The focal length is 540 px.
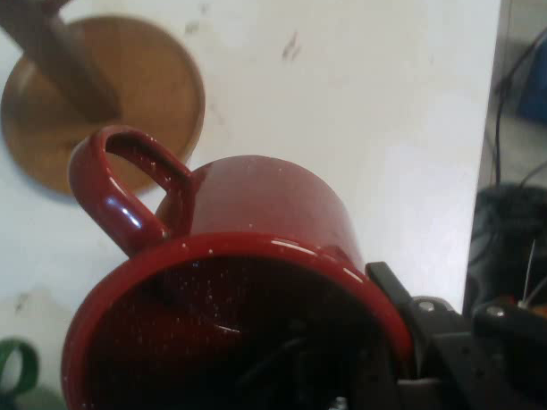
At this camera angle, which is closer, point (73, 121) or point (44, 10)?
point (44, 10)

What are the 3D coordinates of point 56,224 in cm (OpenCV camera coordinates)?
(-15.8, 1.4, 39.6)

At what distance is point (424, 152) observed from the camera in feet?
1.331

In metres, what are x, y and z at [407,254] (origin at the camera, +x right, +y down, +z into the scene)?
(0.096, 0.035, 0.389)

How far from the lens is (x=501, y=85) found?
1.080 metres

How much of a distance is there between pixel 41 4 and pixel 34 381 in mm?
247

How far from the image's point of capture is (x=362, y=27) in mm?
429

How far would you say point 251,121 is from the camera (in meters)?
0.412

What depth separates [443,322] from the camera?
13.0cm

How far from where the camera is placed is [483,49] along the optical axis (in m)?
0.424

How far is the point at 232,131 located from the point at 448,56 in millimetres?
177

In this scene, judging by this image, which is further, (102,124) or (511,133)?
(511,133)

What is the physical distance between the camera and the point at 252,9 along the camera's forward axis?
0.433 metres

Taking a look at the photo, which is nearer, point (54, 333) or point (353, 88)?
point (54, 333)

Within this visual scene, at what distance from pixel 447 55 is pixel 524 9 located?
84.5cm

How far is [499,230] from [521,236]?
1.21 inches

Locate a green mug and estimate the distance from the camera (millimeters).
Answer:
(8,378), 371 millimeters

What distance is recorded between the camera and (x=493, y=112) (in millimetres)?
1067
